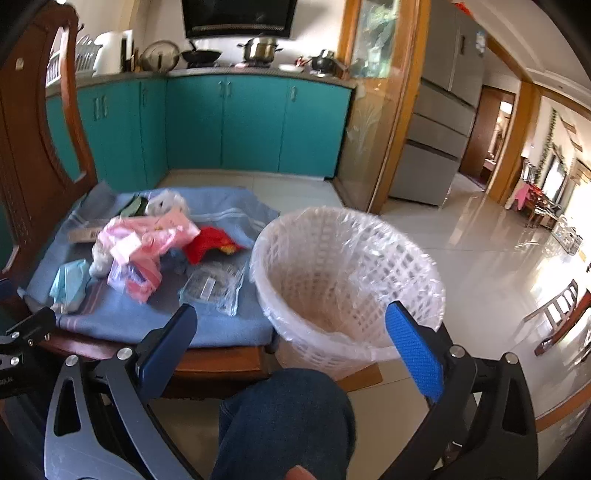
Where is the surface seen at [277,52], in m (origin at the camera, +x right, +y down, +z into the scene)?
(-0.129, -1.575, 1.428)

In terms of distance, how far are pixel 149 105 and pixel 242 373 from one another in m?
1.448

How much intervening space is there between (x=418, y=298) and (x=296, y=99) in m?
1.440

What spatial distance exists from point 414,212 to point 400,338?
5.802 ft

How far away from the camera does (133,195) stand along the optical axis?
448 millimetres

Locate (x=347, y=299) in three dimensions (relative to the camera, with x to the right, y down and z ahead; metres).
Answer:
(0.113, 0.121, 0.445)

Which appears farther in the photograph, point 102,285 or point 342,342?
point 102,285

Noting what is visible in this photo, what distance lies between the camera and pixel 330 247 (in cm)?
42.4

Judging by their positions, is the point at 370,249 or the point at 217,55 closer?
the point at 370,249

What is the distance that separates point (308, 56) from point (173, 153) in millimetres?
1374

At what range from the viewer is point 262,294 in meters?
0.240

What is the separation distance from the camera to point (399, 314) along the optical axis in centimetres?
9.3

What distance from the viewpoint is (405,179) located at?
1.546 meters

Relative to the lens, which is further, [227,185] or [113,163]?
[227,185]

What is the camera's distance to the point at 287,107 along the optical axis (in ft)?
4.384

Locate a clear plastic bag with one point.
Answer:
(214,286)

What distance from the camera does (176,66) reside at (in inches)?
47.72

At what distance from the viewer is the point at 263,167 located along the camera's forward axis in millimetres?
1603

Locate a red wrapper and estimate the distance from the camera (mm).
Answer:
(211,245), 304 mm

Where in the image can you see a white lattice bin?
[347,288]
